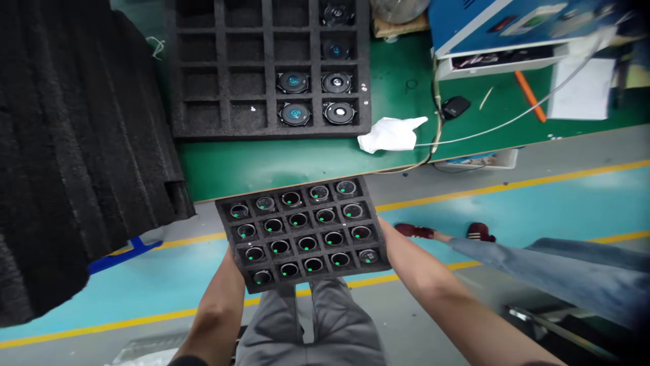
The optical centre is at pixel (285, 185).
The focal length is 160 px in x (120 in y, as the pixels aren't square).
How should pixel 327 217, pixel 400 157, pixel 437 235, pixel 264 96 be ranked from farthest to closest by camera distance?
pixel 437 235 > pixel 327 217 > pixel 400 157 > pixel 264 96

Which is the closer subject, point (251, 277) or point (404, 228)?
point (251, 277)

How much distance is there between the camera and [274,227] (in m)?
0.405

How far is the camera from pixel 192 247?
1.072 m

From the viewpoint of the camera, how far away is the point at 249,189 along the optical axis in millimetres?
321

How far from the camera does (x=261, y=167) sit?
30.7 centimetres

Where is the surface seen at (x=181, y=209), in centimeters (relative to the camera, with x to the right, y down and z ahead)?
(-17.4, 5.3, 27.5)

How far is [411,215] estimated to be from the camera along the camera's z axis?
1141 millimetres

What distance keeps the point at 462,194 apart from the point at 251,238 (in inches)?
53.54

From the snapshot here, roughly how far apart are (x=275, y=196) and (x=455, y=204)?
1.330m

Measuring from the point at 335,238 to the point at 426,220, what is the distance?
3.662ft

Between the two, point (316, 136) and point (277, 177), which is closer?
point (316, 136)

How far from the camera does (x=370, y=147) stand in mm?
290

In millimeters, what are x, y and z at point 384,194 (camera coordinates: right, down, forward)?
(679, 78, 1122)

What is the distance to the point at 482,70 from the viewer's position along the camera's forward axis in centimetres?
27.1

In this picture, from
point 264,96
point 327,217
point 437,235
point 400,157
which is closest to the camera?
point 264,96

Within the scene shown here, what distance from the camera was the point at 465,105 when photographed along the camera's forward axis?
0.287 m

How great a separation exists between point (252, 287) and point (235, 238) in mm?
169

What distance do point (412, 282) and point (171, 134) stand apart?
0.539m

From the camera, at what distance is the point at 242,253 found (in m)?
0.404

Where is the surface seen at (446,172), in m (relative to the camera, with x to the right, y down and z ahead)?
(1.002, -0.108, 1.019)

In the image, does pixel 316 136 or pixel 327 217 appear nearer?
pixel 316 136

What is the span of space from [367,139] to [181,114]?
311mm
